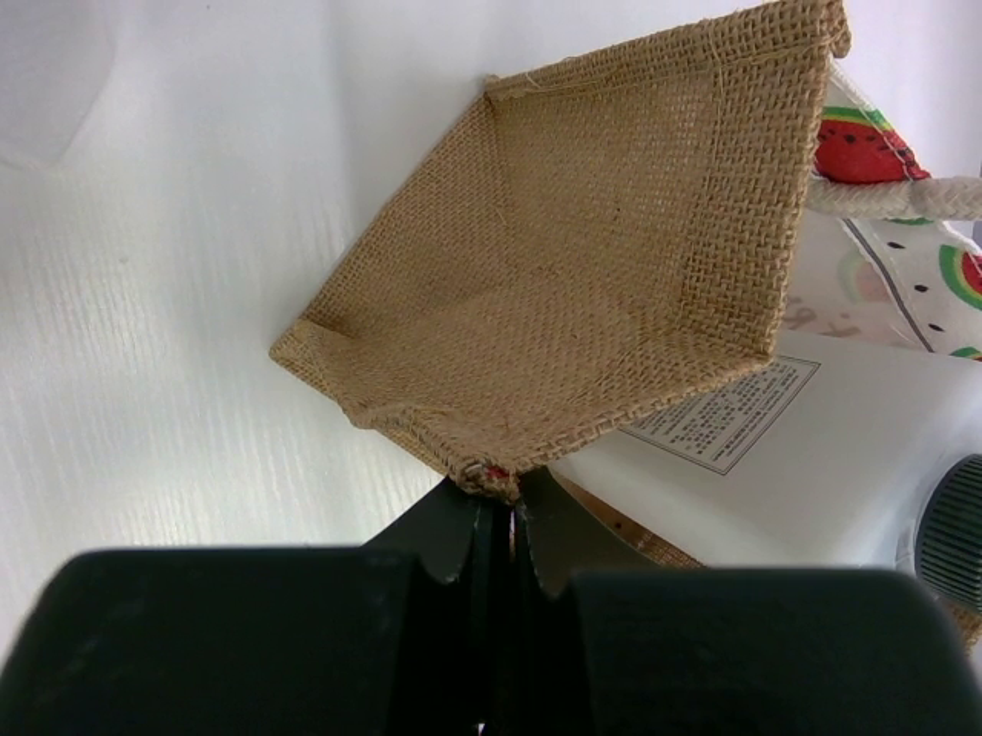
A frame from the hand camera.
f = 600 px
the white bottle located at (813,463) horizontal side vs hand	right
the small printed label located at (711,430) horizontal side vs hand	right
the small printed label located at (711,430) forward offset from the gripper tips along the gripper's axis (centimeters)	1.8
